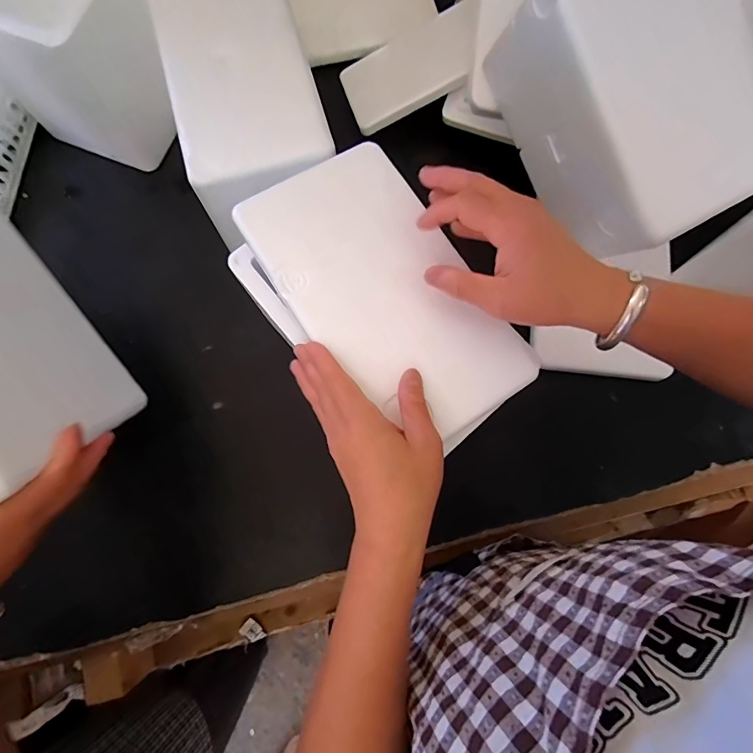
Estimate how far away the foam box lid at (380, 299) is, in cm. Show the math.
Edge pixels: (285, 180), (472, 431)
Physical size ≈ 25.8 cm
Apparent size = sqrt((472 - 285)^2 + (431 - 180)^2) = 313 px
Focal length ≈ 430 px
Depth = focal length * physical size / apparent size = 430 * 25.8 / 313 = 35.4 cm
